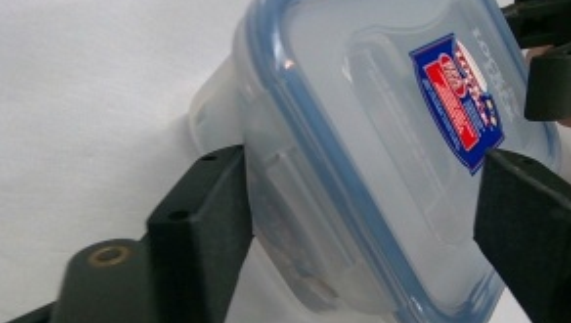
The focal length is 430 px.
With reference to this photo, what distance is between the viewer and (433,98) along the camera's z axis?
0.403 feet

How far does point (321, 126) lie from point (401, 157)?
3.0cm

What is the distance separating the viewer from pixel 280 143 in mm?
86

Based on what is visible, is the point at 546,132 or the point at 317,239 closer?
the point at 317,239

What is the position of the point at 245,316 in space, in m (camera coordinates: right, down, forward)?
(-0.011, 0.043, 0.117)

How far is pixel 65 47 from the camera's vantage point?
12.0 cm

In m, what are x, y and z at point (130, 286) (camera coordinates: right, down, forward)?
(-0.021, 0.017, 0.061)

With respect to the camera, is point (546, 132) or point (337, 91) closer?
point (337, 91)

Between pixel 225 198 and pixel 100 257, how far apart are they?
0.023m

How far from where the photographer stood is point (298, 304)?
0.419 ft

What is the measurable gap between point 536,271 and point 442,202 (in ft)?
0.099

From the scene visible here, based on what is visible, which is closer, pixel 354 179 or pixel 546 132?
pixel 354 179

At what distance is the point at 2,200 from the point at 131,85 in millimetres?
44

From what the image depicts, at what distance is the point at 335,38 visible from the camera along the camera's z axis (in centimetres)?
9.7

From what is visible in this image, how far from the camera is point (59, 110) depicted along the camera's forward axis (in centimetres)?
11.3

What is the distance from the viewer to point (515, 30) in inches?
7.42

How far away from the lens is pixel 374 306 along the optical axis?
0.099m

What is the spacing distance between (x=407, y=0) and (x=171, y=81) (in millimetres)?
74

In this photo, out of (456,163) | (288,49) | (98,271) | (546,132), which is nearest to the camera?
(98,271)

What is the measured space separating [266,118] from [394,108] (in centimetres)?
4.3

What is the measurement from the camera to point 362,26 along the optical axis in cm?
10.2

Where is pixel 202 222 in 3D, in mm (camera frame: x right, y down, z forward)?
(-13, 10, 70)

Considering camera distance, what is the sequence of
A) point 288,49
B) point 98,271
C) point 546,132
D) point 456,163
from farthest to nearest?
1. point 546,132
2. point 456,163
3. point 288,49
4. point 98,271
